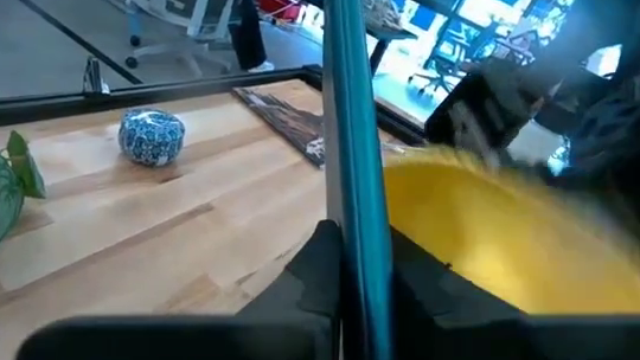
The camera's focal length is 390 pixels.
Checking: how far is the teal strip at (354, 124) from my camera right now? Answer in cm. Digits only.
8.8
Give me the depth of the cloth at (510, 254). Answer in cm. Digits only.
17.4
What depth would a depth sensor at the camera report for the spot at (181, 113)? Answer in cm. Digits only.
53.1
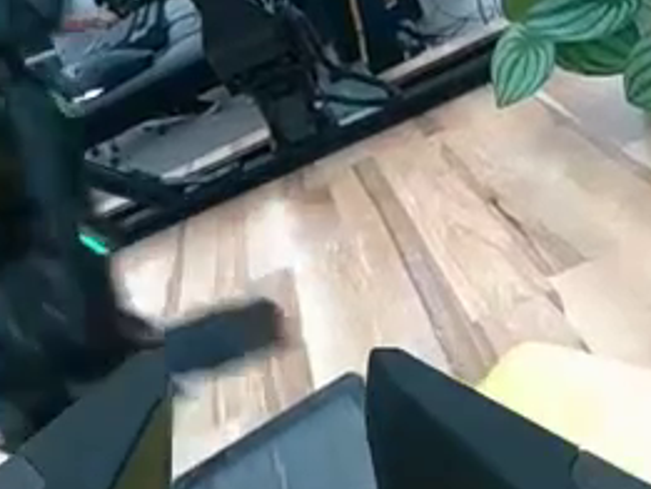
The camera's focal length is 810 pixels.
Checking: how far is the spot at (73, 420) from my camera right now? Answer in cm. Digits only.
7.8
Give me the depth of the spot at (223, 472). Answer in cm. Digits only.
39.5
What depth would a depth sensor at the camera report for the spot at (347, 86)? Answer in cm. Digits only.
78.8
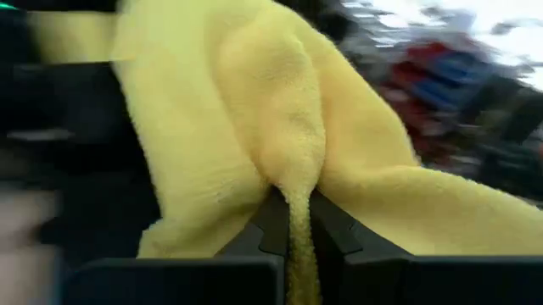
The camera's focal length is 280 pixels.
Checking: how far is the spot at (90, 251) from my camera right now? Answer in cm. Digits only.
10.6
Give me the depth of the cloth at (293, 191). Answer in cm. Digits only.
8.8
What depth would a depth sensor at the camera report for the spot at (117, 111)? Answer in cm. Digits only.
10.8
